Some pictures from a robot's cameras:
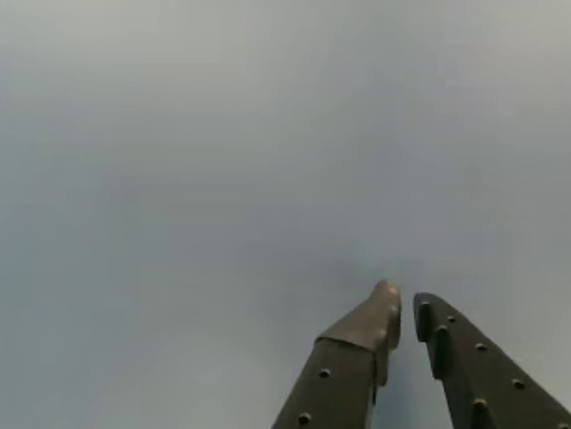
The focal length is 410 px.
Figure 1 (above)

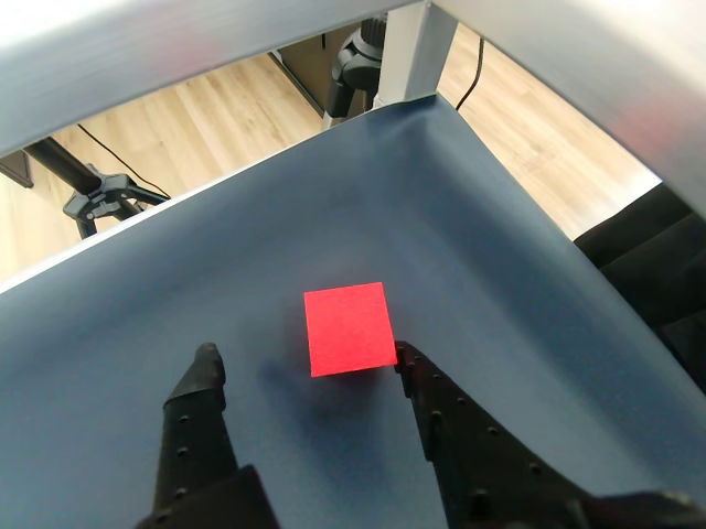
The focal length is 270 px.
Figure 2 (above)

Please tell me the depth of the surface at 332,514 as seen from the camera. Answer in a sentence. Judging by eye, the surface at 332,514 is 124 millimeters from the camera.
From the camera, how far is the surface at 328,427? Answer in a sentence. The z-distance from the camera to the surface at 328,427 is 137 millimeters.
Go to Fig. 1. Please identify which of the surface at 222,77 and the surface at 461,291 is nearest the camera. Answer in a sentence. Between the surface at 222,77 and the surface at 461,291, the one closer to the camera is the surface at 461,291.
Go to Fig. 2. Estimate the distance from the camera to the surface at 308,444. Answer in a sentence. The surface at 308,444 appears at a camera distance of 134 millimeters.
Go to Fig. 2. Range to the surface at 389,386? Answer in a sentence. Measured from the camera, the surface at 389,386 is 145 millimeters away.
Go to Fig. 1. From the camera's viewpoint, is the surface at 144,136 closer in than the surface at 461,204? nope
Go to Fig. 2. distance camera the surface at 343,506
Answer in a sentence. Looking through the camera, the surface at 343,506 is about 125 millimeters away.
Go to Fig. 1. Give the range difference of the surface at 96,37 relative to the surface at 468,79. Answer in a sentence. The distance from the camera to the surface at 96,37 exceeds that to the surface at 468,79 by 34 millimeters.
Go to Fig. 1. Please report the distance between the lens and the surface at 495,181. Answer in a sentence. The distance from the camera to the surface at 495,181 is 130 millimeters.
